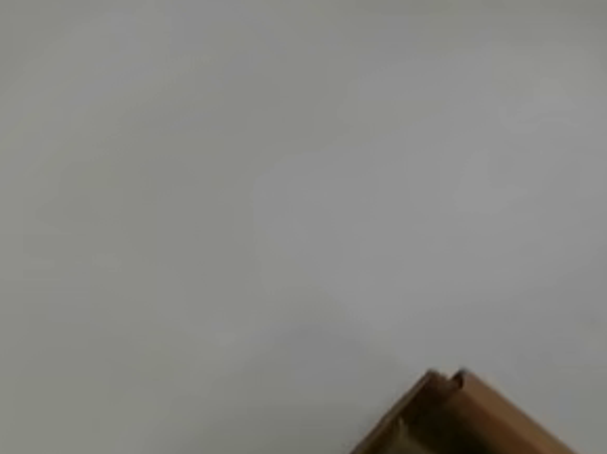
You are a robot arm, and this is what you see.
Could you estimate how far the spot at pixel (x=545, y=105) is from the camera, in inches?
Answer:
I'd estimate 14.1 in.
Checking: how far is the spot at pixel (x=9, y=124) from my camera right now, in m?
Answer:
Around 0.313 m.
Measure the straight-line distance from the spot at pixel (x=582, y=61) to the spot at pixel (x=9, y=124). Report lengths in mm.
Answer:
~246 mm
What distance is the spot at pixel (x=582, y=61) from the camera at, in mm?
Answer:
It's about 374 mm away.
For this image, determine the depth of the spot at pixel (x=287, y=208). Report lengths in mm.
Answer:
The depth is 316 mm.
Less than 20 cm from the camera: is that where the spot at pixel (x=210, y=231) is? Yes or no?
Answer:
no
